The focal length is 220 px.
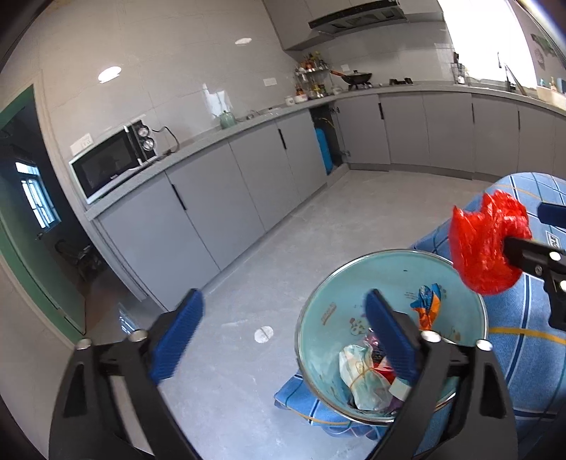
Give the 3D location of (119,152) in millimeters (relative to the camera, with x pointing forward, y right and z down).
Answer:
(799, -812, -395)

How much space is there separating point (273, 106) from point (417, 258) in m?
2.16

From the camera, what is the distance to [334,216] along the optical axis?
1511mm

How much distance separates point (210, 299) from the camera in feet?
3.91

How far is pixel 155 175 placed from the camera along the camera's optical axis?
86.2 cm

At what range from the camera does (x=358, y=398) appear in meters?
0.25

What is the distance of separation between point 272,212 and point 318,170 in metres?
0.59

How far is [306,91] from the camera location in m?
2.14

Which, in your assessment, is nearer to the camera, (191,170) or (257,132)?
(191,170)

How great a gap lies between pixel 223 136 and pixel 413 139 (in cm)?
151.2

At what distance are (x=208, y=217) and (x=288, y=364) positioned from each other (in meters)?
0.82

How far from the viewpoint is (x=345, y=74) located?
194.0 cm

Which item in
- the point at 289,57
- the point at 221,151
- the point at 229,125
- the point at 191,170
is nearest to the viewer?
the point at 191,170

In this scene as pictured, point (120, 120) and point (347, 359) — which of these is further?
point (120, 120)

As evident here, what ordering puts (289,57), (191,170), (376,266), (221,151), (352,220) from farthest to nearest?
(289,57) → (352,220) → (221,151) → (191,170) → (376,266)

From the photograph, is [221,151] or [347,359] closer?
[347,359]

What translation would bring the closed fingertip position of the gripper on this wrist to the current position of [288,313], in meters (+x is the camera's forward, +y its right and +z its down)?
(0.839, 0.023, 0.341)

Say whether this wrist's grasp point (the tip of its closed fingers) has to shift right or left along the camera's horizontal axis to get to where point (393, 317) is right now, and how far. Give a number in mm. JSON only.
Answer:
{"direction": "right", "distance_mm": 46}

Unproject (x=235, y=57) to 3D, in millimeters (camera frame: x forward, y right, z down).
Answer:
(1509, -451, -1631)

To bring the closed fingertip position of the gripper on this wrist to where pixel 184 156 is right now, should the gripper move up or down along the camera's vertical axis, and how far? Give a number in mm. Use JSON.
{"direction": "up", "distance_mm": 402}

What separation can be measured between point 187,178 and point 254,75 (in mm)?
1460

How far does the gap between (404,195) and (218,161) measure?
1.31 m

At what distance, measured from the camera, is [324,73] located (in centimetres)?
205.4

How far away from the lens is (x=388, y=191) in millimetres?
1573

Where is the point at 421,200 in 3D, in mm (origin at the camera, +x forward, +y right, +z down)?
(1345, 994, -236)

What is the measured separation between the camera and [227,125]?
1567 mm

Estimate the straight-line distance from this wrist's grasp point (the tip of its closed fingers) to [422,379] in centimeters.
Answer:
9.6
